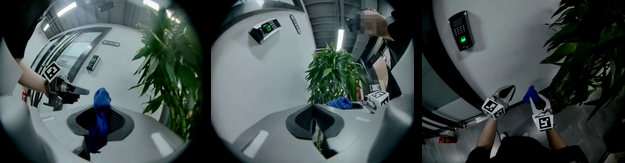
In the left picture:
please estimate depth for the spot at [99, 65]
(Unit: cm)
48.1 centimetres
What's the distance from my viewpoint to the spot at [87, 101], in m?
0.377 metres
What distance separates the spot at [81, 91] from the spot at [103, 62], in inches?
16.1 inches
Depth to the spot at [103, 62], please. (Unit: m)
0.486 metres
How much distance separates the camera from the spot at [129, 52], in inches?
20.2 inches
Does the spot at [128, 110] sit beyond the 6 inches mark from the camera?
yes
